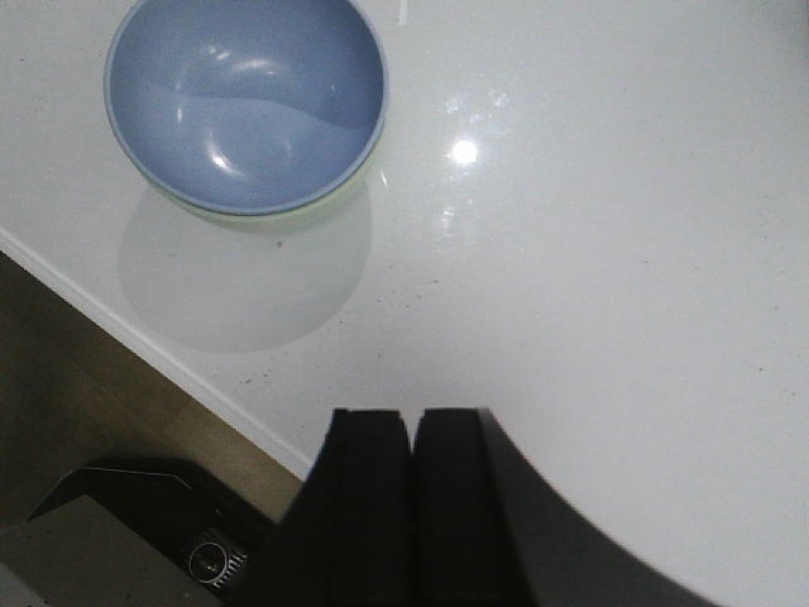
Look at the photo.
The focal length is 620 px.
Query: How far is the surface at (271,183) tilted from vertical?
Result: About 82 degrees
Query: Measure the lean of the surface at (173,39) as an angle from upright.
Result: About 14 degrees
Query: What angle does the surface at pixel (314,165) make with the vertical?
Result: About 66 degrees
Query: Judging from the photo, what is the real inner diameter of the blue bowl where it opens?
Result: About 13.1 cm
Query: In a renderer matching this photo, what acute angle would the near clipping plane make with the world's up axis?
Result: About 71 degrees
